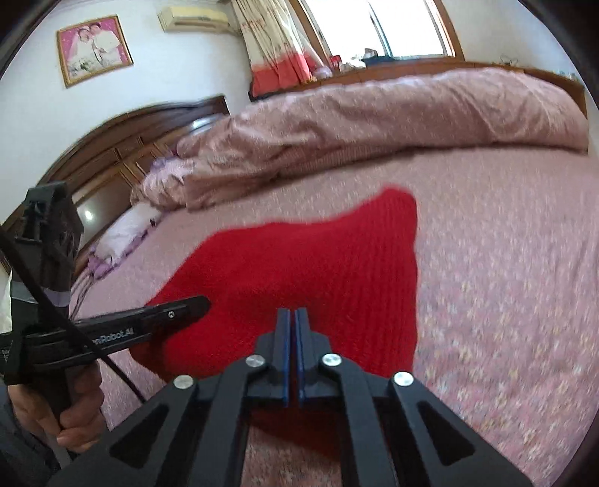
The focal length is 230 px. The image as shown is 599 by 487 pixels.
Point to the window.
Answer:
[404,26]

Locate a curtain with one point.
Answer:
[277,45]

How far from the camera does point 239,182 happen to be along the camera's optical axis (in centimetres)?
55.8

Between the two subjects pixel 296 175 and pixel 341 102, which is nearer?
pixel 341 102

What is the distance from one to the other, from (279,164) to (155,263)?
0.37 meters

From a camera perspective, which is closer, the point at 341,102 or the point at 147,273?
the point at 341,102

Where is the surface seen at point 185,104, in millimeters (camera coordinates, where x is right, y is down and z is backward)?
(-807, -1183, -1361)

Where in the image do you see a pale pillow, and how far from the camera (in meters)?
[124,232], 0.725 meters

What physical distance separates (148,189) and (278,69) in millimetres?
1977

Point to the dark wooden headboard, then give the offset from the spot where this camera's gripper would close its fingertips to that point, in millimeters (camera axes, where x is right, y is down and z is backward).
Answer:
(124, 149), offset (-1023, -698, -902)

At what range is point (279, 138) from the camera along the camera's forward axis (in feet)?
1.52

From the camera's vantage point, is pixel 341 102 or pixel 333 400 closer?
pixel 333 400

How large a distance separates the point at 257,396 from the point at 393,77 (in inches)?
90.05

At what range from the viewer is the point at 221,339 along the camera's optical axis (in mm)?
138

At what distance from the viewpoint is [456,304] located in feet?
0.51

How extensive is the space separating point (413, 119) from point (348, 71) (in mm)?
1877

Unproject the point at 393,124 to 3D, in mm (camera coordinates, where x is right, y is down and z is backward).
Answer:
(208, -264, -370)

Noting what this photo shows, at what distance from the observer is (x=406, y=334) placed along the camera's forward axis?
12.3 centimetres

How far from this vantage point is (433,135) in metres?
0.36

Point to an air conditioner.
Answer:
[195,18]

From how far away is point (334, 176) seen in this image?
1.468ft

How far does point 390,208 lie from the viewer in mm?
209
